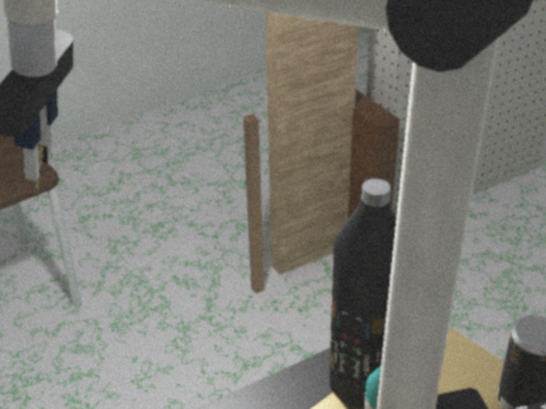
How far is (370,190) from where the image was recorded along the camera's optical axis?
88.1 cm

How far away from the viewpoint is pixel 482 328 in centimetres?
233.4

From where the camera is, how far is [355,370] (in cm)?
99.7

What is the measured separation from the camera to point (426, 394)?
0.71m

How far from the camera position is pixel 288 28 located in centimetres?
207.2

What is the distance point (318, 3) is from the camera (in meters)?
0.56

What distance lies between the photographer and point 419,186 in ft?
1.92

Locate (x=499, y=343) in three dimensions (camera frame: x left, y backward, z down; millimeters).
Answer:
(-633, -2284, 389)

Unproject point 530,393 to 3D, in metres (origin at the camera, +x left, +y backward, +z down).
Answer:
(-0.309, -0.982, 0.227)

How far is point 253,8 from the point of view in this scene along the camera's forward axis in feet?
2.01
